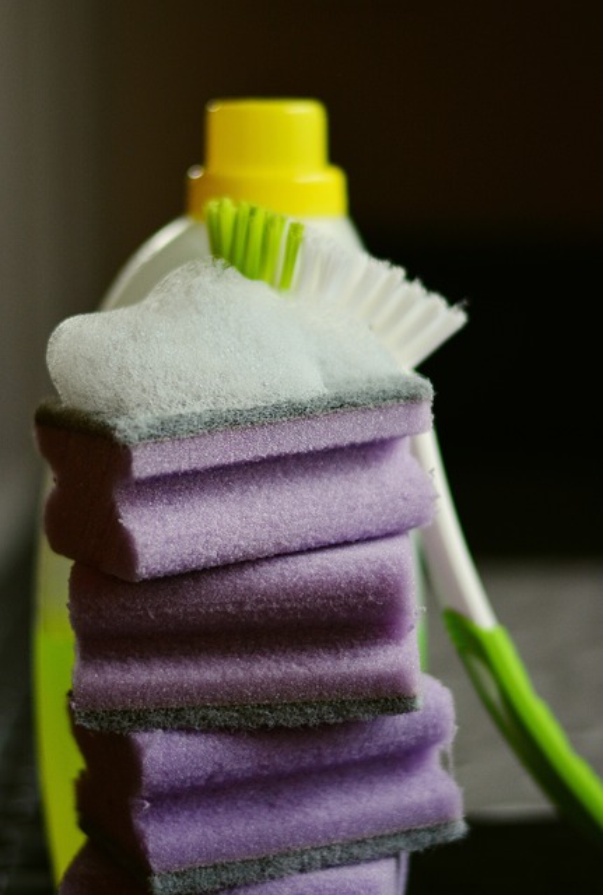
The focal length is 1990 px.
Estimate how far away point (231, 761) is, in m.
0.49
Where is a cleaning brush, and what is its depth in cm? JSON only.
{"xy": [333, 277], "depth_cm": 55.8}
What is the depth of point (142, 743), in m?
0.48
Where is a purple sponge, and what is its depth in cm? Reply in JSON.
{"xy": [232, 488], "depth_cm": 48.1}
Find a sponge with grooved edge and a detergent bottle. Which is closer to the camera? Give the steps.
Sponge with grooved edge: pixel (249, 642), depth ≈ 49.0 cm
Detergent bottle: pixel (235, 171), depth ≈ 63.6 cm
Depths: 49.0 < 63.6
Closer to the camera: sponge with grooved edge
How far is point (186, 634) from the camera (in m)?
0.49
